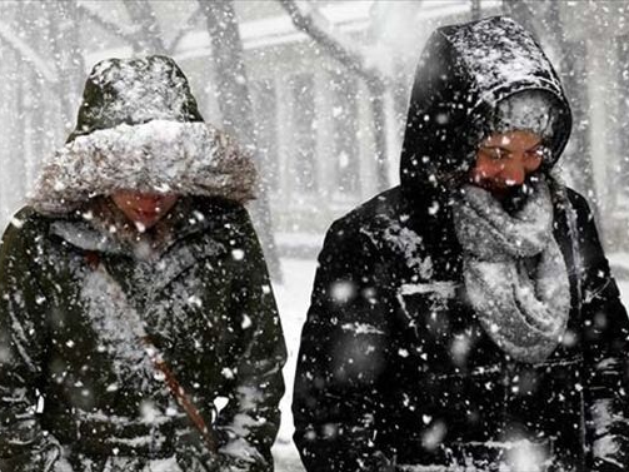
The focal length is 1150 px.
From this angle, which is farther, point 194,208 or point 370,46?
point 370,46

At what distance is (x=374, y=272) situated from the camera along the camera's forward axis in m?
2.57

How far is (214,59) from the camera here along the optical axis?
14.7m

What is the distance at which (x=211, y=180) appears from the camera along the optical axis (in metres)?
2.91

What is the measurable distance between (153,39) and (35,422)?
43.2 feet

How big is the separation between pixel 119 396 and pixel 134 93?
76 cm

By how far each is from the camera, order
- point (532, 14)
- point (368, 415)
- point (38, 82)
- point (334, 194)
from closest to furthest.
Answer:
1. point (368, 415)
2. point (532, 14)
3. point (334, 194)
4. point (38, 82)

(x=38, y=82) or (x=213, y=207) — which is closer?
(x=213, y=207)

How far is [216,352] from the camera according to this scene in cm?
293

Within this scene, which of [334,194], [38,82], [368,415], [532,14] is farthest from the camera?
[38,82]

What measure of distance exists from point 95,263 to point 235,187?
1.34 feet

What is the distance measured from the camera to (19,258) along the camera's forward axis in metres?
2.85

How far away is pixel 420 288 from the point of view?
8.46 ft

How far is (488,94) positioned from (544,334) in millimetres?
543

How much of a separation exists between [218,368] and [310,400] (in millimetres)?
437

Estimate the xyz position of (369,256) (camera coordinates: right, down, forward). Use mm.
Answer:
(124, 45, 2584)

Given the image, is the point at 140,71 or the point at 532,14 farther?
the point at 532,14

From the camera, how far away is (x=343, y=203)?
70.2 ft

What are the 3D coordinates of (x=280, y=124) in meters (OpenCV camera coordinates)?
(-0.67, -2.20, 22.74)

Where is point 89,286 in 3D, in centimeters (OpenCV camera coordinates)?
(-56, 12, 287)

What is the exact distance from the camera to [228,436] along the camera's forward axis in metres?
2.91

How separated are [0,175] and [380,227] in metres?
29.3

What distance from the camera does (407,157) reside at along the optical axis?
8.89 ft
